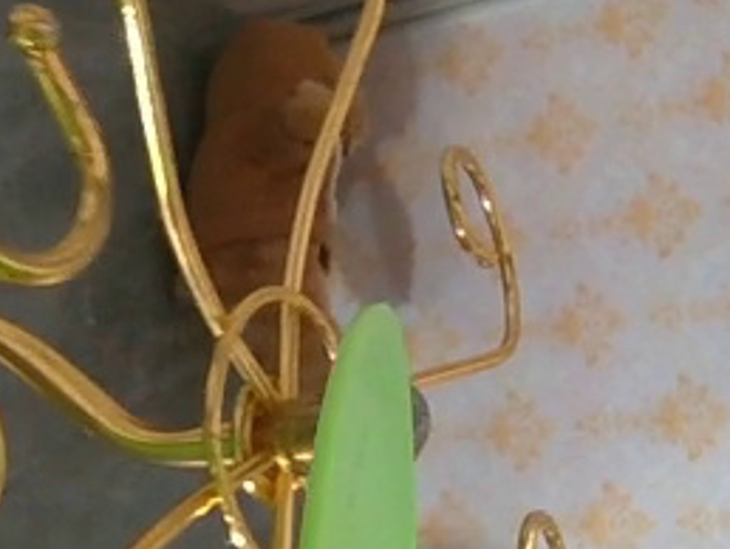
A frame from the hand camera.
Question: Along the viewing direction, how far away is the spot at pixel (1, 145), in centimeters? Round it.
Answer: ~60 centimeters

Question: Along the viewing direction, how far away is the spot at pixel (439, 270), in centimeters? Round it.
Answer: ~87 centimeters

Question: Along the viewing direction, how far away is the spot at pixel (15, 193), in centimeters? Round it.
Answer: ~61 centimeters

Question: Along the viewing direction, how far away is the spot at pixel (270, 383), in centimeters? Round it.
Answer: ~21 centimeters

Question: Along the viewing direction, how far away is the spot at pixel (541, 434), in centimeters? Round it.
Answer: ~83 centimeters

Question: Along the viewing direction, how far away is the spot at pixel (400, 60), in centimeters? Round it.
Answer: ~89 centimeters

